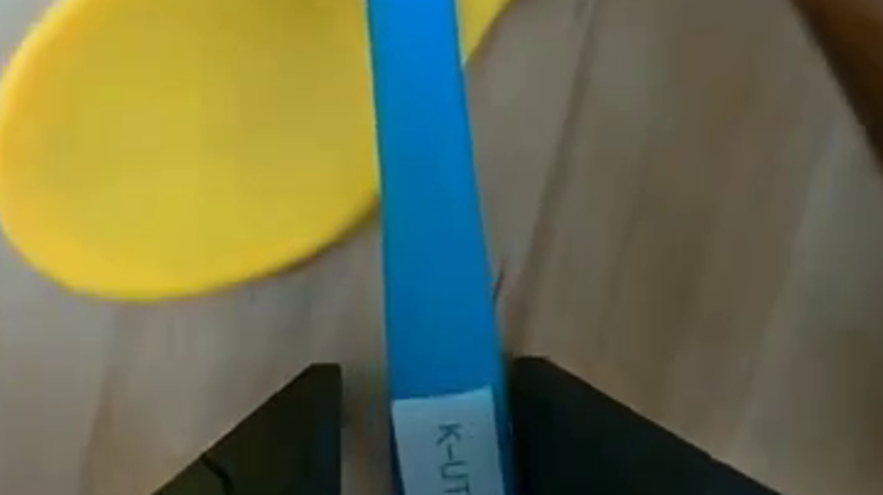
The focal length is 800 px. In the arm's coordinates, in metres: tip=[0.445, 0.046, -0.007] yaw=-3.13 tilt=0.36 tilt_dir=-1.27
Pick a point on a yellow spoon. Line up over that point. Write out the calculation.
Yellow spoon: at (194, 131)
Spot straight below the gripper: (434, 398)
Error right in the picture ≈ -0.029 m
Error up in the picture ≈ 0.035 m
Picture right, in the arm's axes = (cos(yaw), sin(yaw)) = (cos(-3.13), sin(-3.13)) = (-1.000, -0.012)
Picture up, in the arm's axes = (-sin(yaw), cos(yaw)) = (0.012, -1.000)
Move = error right × picture right + error up × picture up = -0.029 × (-1.000, -0.012) + 0.035 × (0.012, -1.000) = (0.029, -0.035) m
Goal = tip + move = (0.445, 0.046) + (0.029, -0.035) = (0.474, 0.011) m
Length of the move = √(0.029² + (-0.035)²) = 0.045 m
Lined up before the move (within 0.02 m)? 0.045 ≥ 0.02, so no
